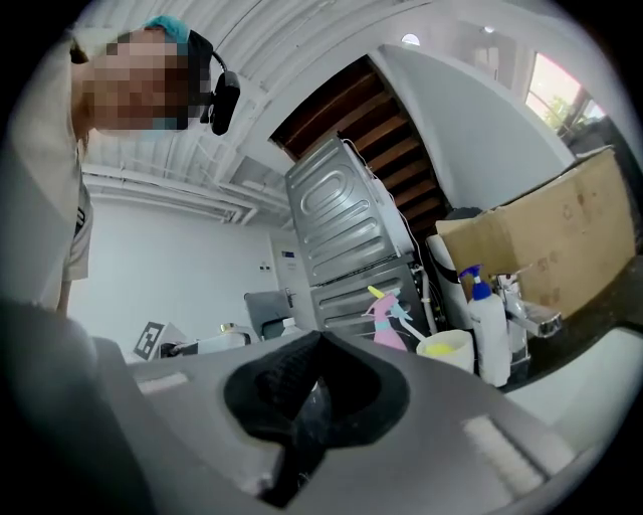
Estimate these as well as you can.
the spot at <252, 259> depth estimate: 2.233 metres.
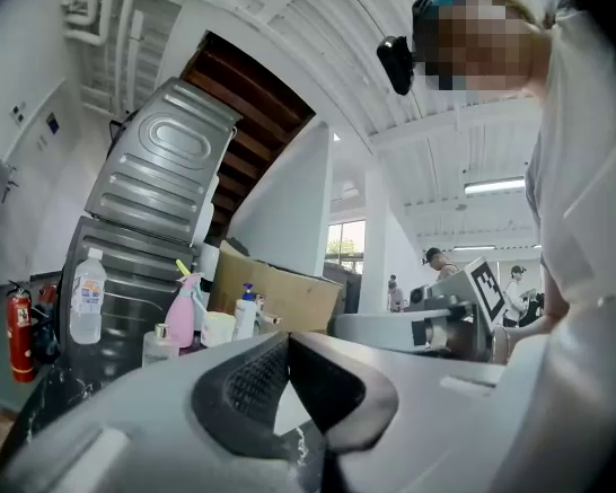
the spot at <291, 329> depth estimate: 0.738 metres.
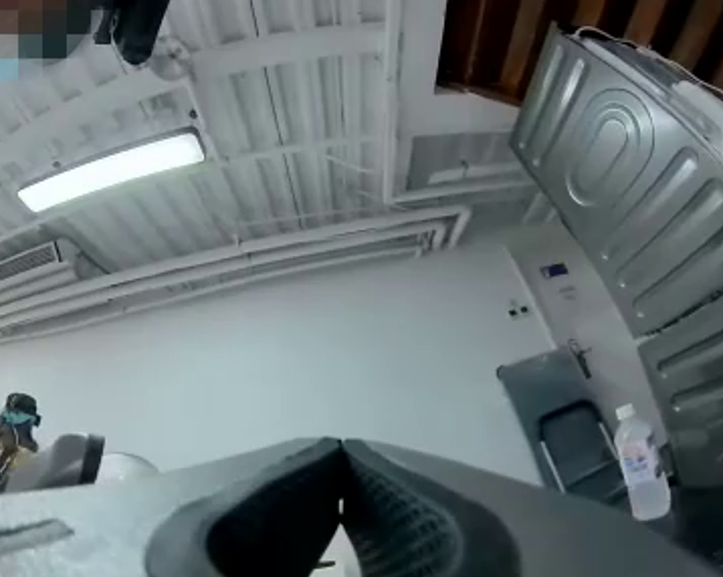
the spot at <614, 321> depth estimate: 2.317 metres.
